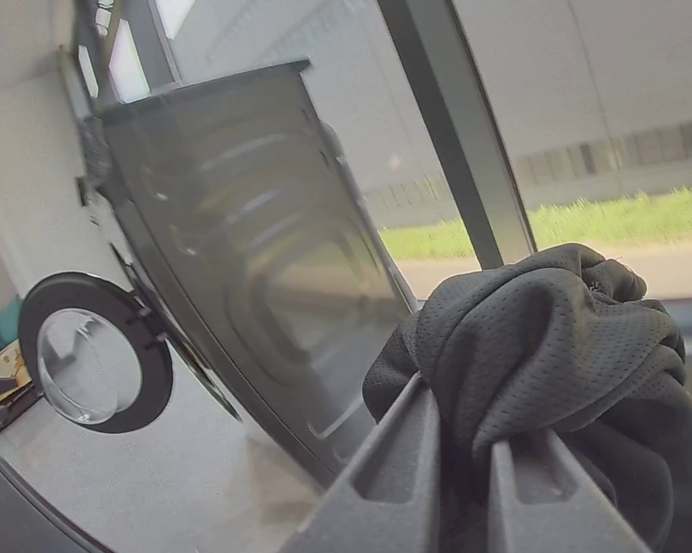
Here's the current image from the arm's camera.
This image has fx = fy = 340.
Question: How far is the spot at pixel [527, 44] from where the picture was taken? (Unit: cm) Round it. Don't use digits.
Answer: Forty-eight centimetres.

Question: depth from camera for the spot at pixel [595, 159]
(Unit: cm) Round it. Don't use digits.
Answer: Fifty-three centimetres.

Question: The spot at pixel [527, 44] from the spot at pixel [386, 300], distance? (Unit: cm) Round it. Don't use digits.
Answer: Fifty-nine centimetres.

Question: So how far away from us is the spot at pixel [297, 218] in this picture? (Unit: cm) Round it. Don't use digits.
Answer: Fifty-nine centimetres.

